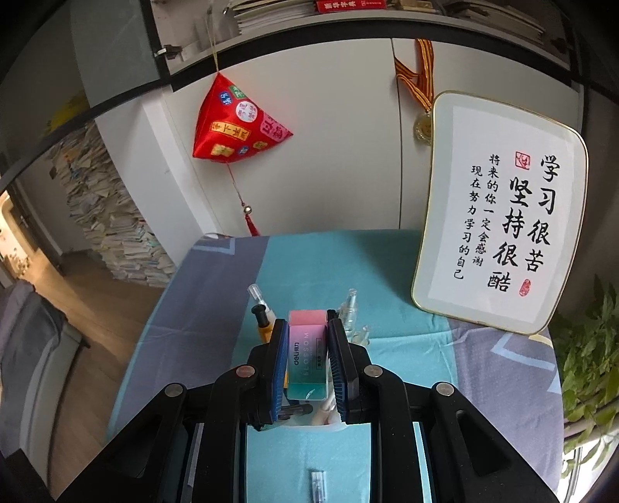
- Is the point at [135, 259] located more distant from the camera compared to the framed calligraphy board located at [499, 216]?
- Yes.
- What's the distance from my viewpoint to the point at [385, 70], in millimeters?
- 320 mm.
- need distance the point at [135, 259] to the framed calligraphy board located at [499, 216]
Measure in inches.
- 55.1 in.
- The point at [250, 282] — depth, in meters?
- 0.339 m.
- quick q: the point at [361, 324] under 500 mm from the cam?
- Yes.
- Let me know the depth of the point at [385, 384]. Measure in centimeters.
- 7.0 cm.
